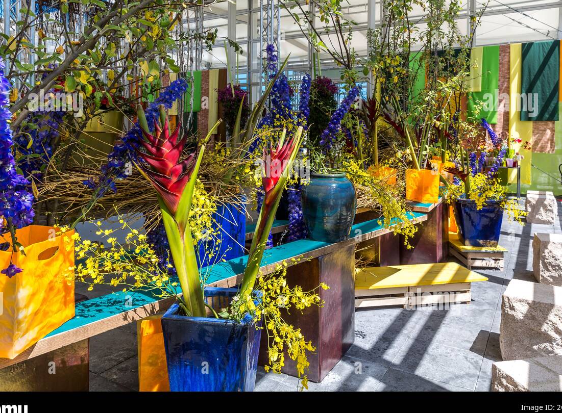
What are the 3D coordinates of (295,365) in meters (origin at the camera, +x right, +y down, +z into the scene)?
(0.07, 0.76, 2.18)

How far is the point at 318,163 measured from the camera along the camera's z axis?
2.25 meters

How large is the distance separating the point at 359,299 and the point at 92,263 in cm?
215

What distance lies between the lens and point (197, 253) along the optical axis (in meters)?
1.62

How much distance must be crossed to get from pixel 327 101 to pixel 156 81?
16.8ft

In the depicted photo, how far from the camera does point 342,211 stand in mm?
2091

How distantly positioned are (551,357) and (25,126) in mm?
2065

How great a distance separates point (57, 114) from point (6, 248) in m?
0.57

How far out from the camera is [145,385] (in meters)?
1.77

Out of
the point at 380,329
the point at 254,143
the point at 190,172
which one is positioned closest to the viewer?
the point at 190,172

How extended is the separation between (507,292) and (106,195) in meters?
2.10

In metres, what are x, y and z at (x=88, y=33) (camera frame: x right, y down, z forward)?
(-0.49, -0.44, 1.13)

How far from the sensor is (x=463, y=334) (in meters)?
2.67

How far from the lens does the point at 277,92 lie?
2279mm

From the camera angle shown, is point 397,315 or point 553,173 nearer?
point 397,315

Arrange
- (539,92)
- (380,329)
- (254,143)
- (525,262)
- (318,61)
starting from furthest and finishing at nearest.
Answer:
(539,92), (525,262), (318,61), (380,329), (254,143)

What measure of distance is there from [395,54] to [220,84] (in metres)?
8.74

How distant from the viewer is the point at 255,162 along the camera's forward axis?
1.80 meters

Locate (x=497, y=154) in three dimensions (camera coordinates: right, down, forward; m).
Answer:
(2.20, -0.53, 4.55)

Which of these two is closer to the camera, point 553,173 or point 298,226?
point 298,226

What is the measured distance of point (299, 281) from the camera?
214 centimetres

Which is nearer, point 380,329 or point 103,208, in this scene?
point 103,208

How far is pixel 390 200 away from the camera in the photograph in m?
2.42
